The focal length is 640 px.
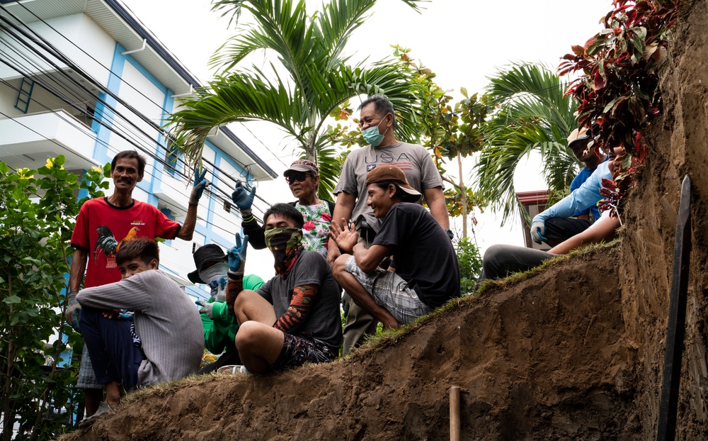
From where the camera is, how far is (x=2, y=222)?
5543 mm

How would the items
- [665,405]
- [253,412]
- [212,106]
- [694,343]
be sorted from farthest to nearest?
1. [212,106]
2. [253,412]
3. [694,343]
4. [665,405]

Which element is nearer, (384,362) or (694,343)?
(694,343)

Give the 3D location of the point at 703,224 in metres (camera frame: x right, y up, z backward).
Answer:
(1.35, -0.02, -2.47)

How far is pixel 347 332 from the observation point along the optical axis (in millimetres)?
4875

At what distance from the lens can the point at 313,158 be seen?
24.5 ft

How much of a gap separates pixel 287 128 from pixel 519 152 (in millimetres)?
2936

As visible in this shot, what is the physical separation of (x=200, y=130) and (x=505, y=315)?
486 cm

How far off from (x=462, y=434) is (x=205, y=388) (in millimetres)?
1902

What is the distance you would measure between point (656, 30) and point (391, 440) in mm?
2544

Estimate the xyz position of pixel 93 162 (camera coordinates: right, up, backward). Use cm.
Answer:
(-717, 161, -1759)

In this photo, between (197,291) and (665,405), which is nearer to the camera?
(665,405)

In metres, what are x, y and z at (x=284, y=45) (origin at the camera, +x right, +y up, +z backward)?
(-0.82, 2.07, -7.58)

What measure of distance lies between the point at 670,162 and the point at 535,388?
1.39 metres

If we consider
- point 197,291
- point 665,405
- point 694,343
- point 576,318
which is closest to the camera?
point 665,405

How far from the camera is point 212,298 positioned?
591 cm

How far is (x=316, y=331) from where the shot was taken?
14.4ft

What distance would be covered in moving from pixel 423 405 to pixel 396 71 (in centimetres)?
455

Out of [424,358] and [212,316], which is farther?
[212,316]

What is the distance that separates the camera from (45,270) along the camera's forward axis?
219 inches

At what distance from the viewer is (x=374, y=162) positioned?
5430 mm

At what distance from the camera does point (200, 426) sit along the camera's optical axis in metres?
4.39

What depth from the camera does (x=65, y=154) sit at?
17.5 m
